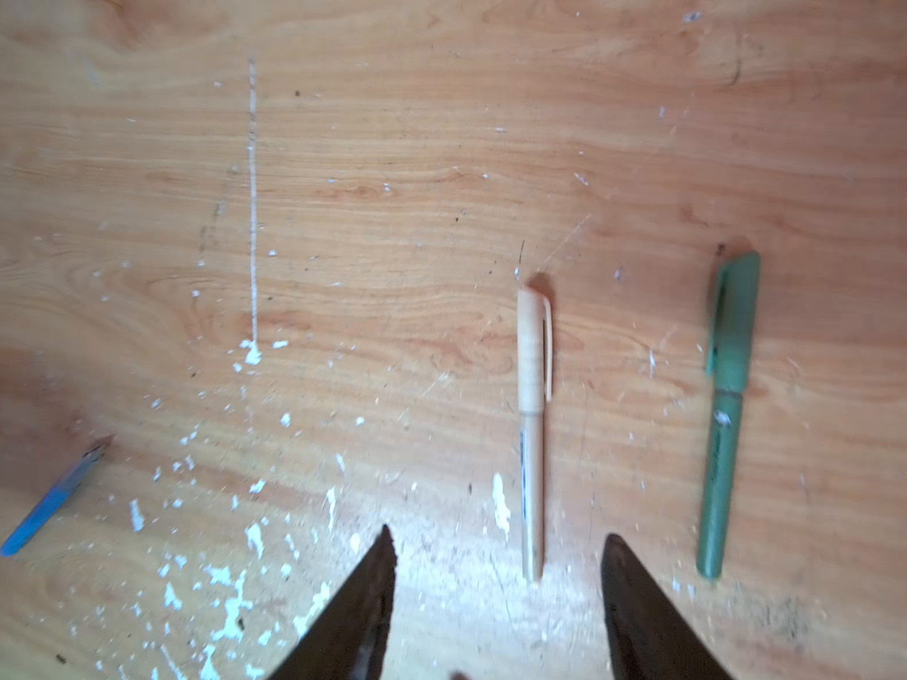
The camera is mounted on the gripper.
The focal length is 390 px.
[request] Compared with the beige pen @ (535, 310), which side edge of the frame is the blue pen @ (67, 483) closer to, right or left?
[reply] Left
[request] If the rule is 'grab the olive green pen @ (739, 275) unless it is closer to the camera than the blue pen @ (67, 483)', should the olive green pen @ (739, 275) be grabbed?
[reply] No
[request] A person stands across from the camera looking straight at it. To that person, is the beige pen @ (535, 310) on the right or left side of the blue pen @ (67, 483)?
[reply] Left
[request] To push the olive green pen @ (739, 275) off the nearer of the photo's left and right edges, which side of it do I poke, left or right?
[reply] Left
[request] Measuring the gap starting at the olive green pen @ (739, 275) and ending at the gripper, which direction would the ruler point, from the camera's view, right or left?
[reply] Left
